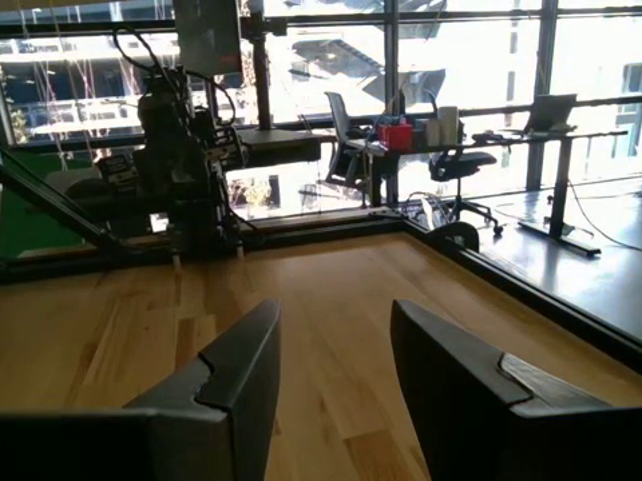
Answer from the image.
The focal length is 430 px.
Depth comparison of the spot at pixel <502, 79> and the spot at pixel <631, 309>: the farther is the spot at pixel <502, 79>.
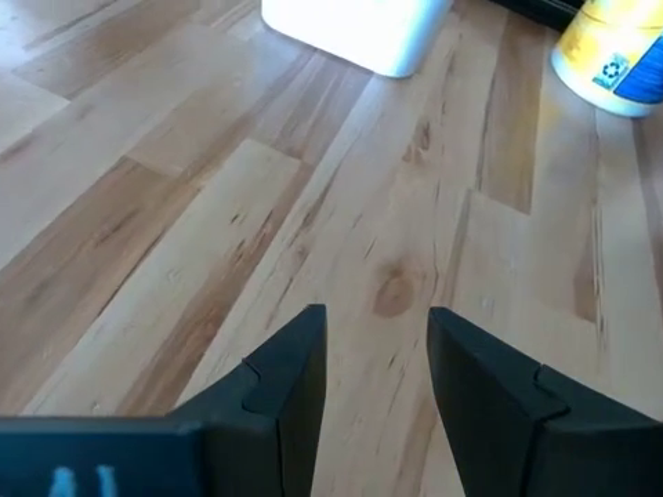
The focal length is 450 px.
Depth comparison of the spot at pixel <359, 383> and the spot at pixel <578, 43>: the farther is the spot at pixel <578, 43>.
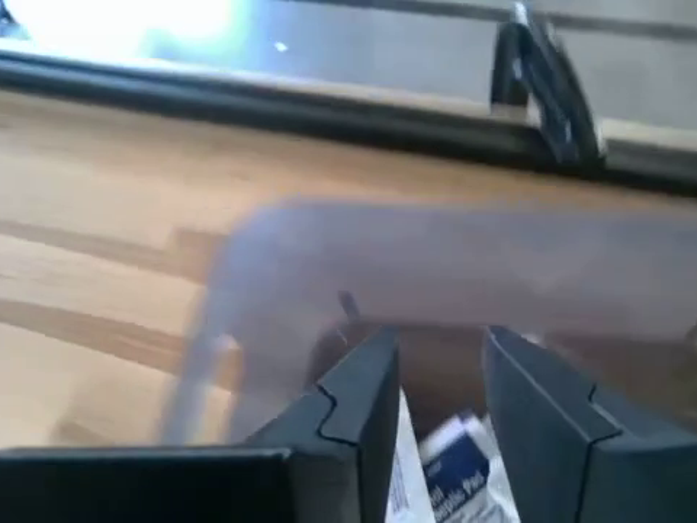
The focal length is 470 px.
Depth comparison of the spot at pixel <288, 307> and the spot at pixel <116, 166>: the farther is the spot at pixel <116, 166>.
